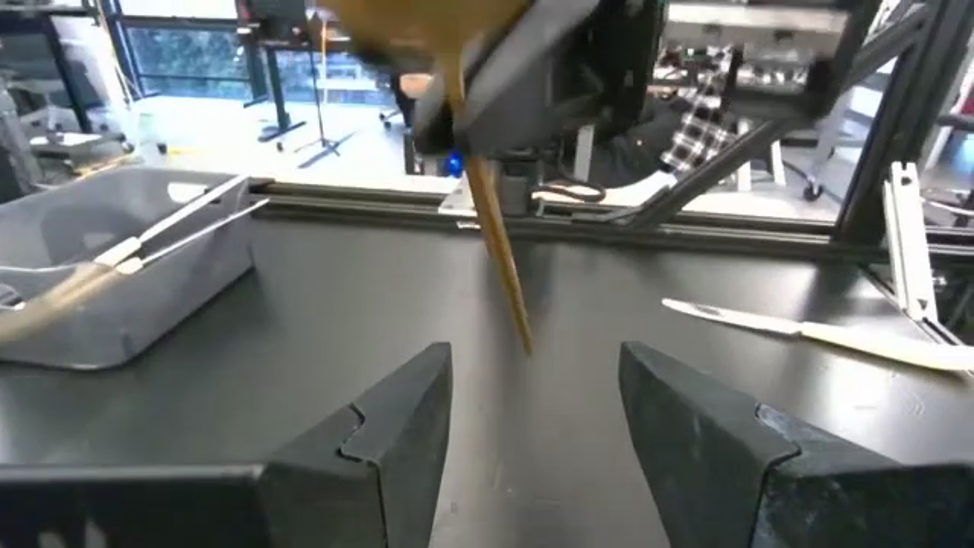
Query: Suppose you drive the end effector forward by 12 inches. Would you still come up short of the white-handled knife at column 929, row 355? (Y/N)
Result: N
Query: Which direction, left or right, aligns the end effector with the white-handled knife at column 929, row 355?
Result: right
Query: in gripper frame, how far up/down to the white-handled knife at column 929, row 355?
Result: down by 4.7 inches
